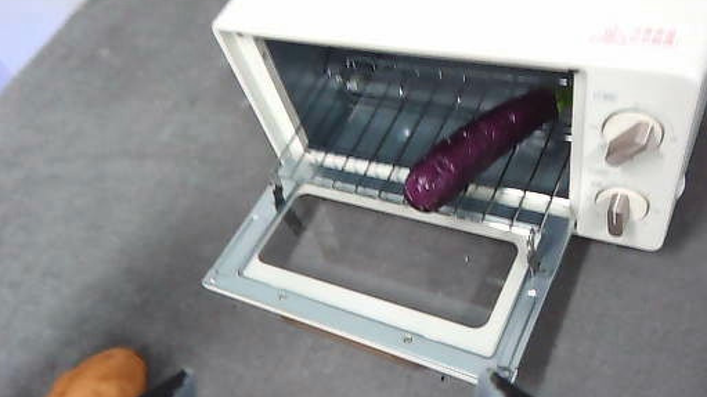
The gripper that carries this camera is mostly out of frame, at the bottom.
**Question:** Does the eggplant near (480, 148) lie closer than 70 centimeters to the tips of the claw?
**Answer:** yes

